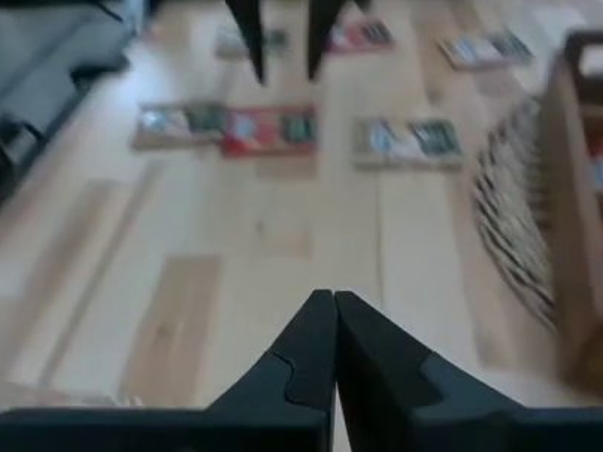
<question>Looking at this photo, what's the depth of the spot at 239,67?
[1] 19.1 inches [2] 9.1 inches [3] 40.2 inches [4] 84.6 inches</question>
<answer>[1]</answer>
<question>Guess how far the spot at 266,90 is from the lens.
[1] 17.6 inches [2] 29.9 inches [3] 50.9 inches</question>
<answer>[1]</answer>
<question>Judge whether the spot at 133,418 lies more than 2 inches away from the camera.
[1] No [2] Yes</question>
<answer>[1]</answer>
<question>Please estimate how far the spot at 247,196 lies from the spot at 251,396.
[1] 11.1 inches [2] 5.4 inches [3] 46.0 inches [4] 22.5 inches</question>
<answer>[1]</answer>
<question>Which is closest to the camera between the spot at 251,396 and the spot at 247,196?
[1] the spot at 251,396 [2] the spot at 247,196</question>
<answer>[1]</answer>
